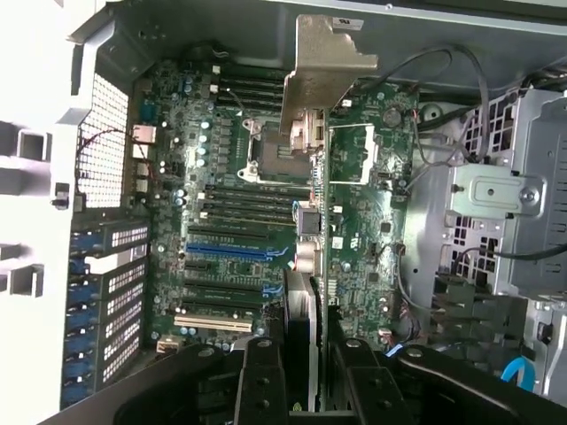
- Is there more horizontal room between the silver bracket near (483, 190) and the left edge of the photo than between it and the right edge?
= yes
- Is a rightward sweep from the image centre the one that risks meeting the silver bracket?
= yes
